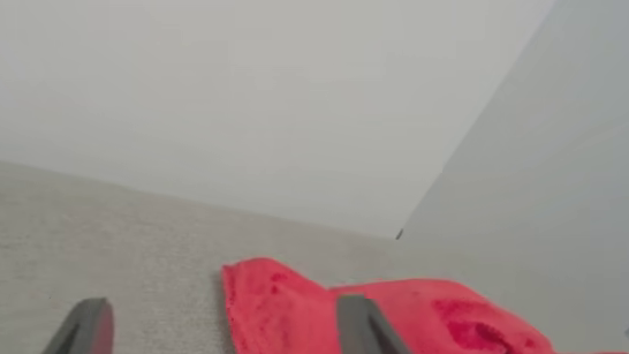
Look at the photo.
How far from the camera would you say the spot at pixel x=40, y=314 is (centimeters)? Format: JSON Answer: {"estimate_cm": 26.3}
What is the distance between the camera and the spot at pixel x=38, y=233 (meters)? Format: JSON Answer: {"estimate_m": 0.312}
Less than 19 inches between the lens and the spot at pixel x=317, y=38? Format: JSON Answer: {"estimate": false}
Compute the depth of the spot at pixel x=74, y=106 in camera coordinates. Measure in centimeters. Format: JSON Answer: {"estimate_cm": 54.5}
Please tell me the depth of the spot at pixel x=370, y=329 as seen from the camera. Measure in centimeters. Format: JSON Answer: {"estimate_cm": 9.1}
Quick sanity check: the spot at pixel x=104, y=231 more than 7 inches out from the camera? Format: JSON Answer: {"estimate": true}
